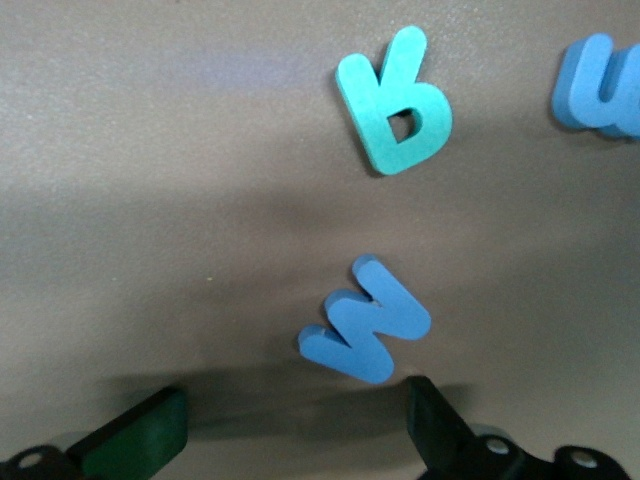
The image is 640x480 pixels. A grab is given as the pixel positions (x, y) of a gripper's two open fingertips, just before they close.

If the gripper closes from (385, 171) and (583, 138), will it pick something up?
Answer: No

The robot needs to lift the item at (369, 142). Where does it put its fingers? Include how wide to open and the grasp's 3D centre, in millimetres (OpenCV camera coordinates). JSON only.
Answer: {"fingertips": [[315, 142], [470, 72]], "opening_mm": 48, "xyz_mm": [20, -39, 110]}

